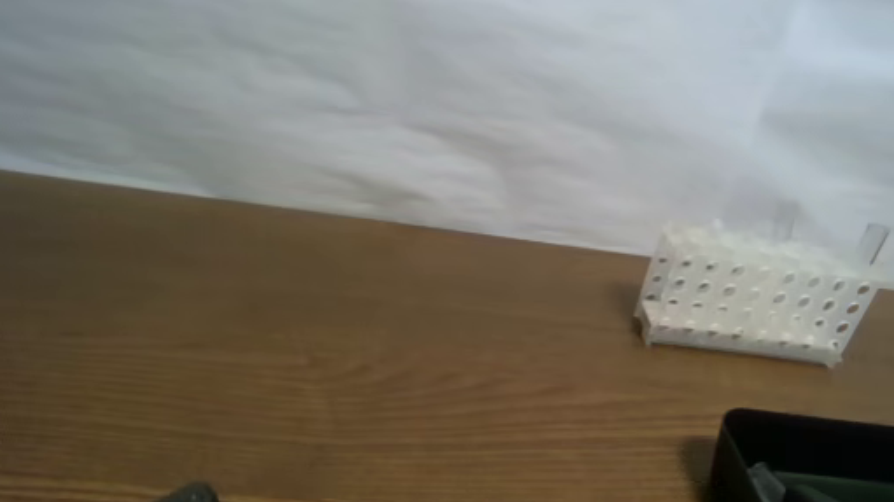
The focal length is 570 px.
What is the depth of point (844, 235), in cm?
64.2
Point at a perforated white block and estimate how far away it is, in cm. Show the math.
Pixel: (747, 294)
Opposite edges: (646, 282), (866, 308)
Size in pixels = sqrt((866 - 646)^2 + (308 - 282)^2) = 222 px
Real size: about 18.5 cm
Distance = focal length * real size / size in pixels = 570 * 18.5 / 222 = 47.5 cm
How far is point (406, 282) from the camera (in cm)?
51.4
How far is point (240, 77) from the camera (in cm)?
54.8
